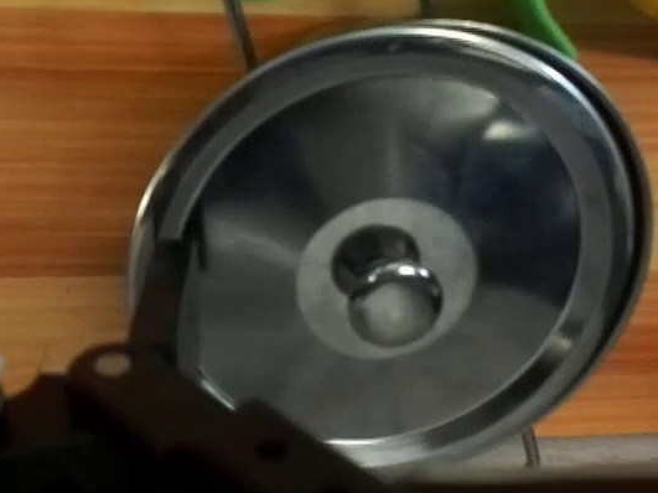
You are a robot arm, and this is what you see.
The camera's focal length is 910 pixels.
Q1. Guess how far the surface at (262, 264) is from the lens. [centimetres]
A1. Around 17.7 centimetres.

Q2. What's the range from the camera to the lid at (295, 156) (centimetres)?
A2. Around 16.9 centimetres.

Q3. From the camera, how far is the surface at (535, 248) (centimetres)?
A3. Around 18.5 centimetres.

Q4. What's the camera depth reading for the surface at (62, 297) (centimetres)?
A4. Around 20.8 centimetres.

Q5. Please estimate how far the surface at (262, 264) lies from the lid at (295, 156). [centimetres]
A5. Around 2.3 centimetres.

